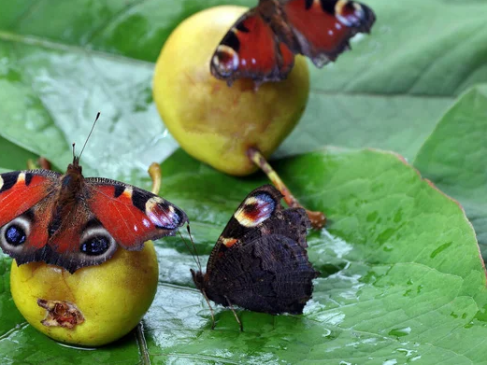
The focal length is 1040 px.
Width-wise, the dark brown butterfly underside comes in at 0.030 m.
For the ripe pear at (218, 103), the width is 0.045 m.
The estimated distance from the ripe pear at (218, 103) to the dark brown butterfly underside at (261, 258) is 0.059 m.
